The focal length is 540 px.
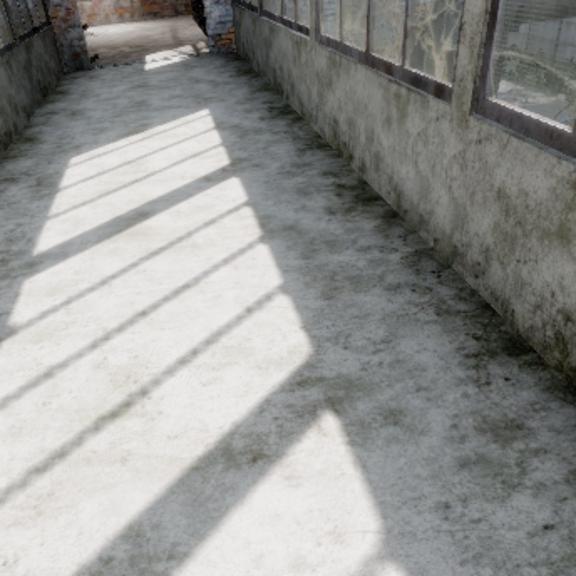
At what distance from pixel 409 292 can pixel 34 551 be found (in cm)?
225

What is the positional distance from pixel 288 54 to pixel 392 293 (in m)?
4.79

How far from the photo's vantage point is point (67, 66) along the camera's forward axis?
11228 millimetres

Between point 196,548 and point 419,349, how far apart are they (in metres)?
1.43

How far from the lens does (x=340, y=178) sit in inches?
188

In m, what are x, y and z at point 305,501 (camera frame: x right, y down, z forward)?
(0.06, 0.76, 1.81)

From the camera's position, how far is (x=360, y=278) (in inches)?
127

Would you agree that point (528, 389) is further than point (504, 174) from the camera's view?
No

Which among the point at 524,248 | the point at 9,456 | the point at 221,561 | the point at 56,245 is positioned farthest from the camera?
the point at 56,245

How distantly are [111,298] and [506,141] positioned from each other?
2.22 metres

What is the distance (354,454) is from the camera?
200cm

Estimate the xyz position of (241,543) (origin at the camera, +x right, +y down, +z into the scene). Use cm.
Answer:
(-15, 85, 166)

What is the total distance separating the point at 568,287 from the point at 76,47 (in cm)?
1126

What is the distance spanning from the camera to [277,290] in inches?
124

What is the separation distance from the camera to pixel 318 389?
7.73ft

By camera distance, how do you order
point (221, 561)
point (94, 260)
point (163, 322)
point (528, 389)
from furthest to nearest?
1. point (94, 260)
2. point (163, 322)
3. point (528, 389)
4. point (221, 561)

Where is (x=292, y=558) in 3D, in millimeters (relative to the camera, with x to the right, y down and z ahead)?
(15, 874, 1610)

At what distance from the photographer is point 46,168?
222 inches

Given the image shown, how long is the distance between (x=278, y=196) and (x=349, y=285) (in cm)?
156

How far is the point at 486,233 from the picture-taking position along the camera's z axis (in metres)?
2.89

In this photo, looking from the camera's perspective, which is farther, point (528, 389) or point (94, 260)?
point (94, 260)

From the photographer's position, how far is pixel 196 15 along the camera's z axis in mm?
16948

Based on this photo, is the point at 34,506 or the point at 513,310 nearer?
the point at 34,506
